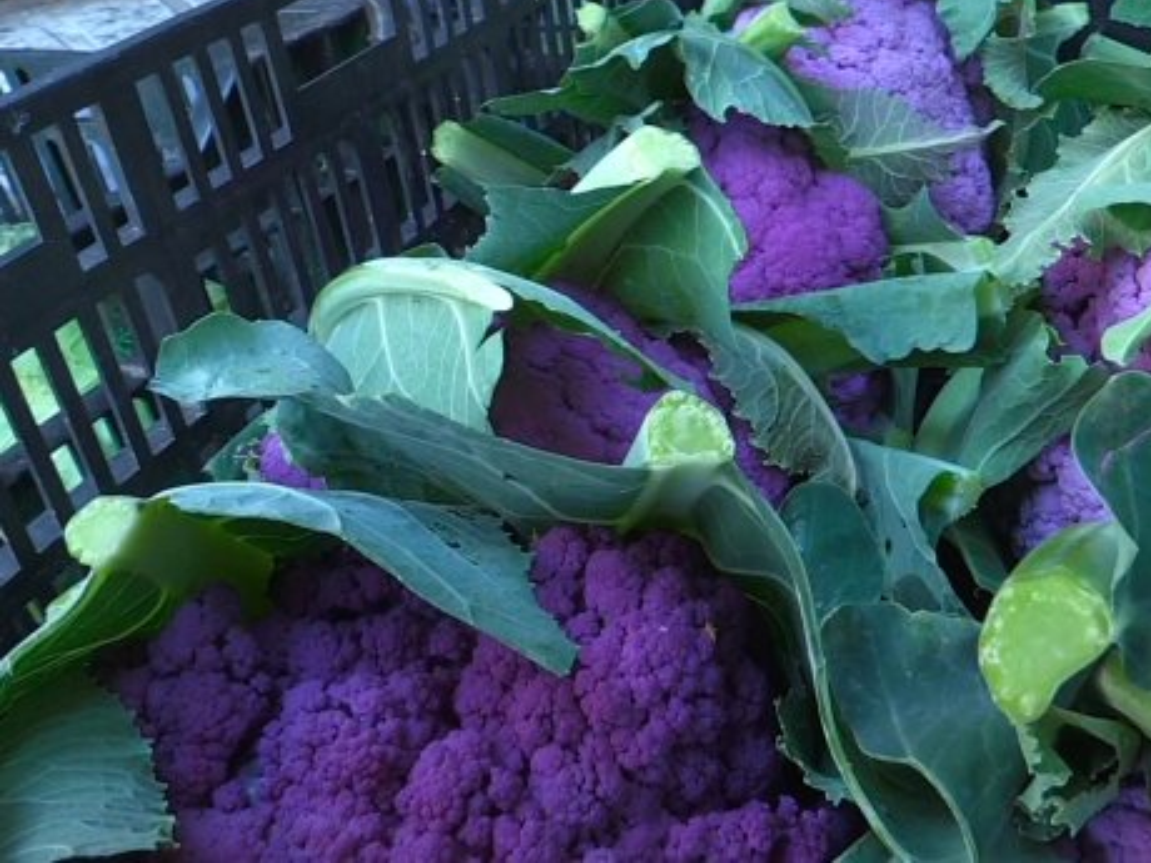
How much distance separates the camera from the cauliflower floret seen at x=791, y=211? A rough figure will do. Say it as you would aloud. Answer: seventy-eight centimetres
